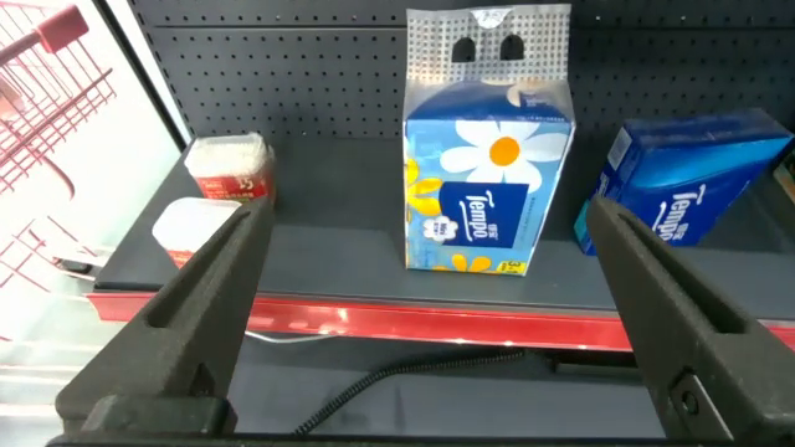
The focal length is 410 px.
**Question:** Direction check: does moving the tissue multipack to the blue box at (490, 130) mean going left or right in the image?
[1] left [2] right
**Answer:** [1]

**Question:** Horizontally in the photo, is the path from the blue flowered tissue pack to the tissue multipack to the right or to the left?
[1] right [2] left
**Answer:** [1]

**Question:** Would a finger opening of 80 mm be wide enough for the blue box at (490, 130)?
[1] No [2] Yes
**Answer:** [1]

